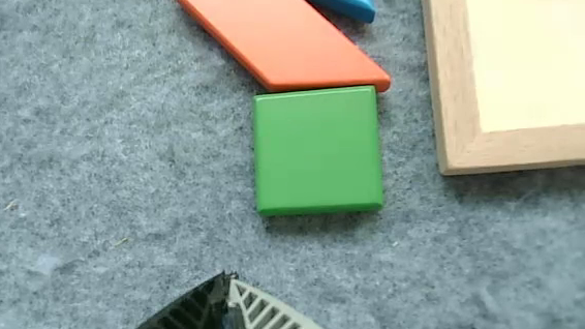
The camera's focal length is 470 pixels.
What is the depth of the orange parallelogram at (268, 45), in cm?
13.7
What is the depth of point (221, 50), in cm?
14.9
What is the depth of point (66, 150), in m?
0.153
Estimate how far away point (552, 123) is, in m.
0.123
